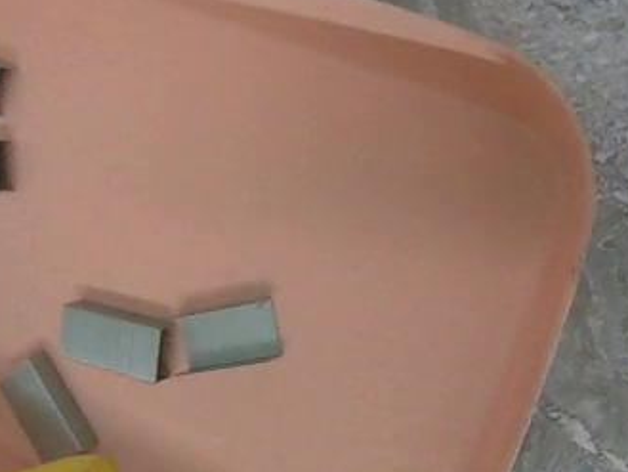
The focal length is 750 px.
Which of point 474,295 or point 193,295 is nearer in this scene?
point 474,295

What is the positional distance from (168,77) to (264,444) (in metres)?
0.083

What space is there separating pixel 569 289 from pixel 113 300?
0.103m

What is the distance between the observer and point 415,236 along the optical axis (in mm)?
147

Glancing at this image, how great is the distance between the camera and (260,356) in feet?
0.529

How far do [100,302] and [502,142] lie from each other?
10.0 cm

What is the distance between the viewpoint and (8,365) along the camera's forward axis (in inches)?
7.57

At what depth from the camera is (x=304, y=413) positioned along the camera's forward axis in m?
0.159

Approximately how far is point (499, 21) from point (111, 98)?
0.089m

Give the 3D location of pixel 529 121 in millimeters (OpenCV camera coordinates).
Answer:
(40, -21, 135)

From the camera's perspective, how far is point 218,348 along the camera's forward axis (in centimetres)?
16.4

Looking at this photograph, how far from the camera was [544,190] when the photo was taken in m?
0.135

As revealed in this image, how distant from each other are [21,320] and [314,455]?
3.20 inches

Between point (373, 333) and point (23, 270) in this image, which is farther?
point (23, 270)

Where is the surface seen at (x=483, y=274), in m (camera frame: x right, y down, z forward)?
(0.033, 0.007, 0.141)

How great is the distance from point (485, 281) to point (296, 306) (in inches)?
1.59

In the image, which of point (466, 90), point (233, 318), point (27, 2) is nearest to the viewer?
point (466, 90)

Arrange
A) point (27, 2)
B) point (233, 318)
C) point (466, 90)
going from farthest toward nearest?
point (27, 2)
point (233, 318)
point (466, 90)

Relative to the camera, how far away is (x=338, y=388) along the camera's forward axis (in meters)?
0.156

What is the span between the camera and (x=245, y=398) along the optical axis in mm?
165

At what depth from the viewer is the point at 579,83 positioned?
13.4cm

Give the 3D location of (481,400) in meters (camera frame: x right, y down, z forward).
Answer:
(0.033, 0.032, 0.143)
